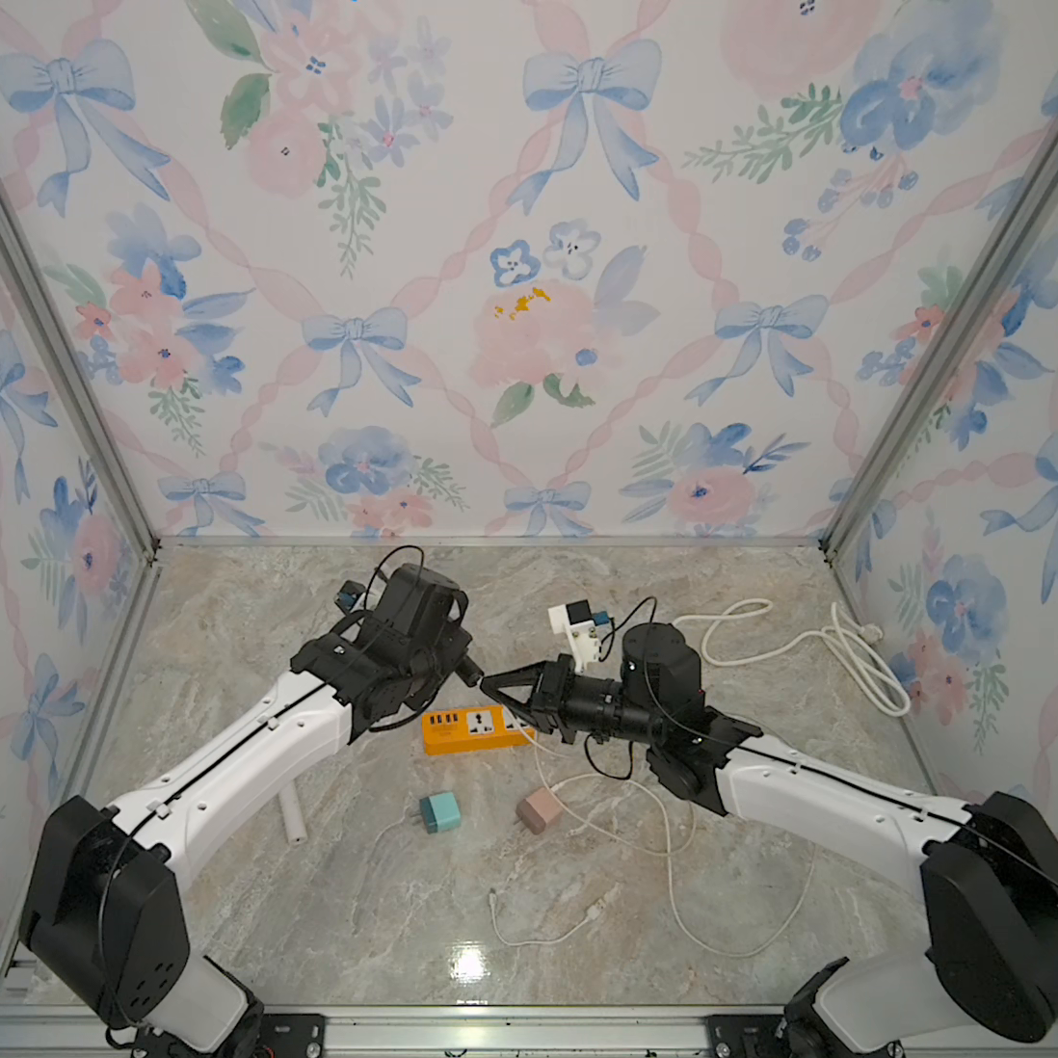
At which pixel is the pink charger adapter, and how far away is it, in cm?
(536, 812), 90.6 cm
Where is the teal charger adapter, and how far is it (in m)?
(440, 811), 0.904 m
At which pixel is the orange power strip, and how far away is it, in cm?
(480, 729), 97.3 cm
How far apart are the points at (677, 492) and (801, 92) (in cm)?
55.1
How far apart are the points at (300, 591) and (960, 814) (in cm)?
91.5
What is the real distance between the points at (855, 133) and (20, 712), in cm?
120.1
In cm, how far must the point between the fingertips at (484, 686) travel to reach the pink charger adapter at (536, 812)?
21.8
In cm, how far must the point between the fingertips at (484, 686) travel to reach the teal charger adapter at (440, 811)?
20.8
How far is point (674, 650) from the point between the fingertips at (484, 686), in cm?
22.3
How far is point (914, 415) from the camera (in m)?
1.034
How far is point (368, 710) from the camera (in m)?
0.581
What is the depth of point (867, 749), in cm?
99.2
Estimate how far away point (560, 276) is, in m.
0.922
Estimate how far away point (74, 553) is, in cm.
105.6
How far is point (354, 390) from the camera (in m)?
1.048
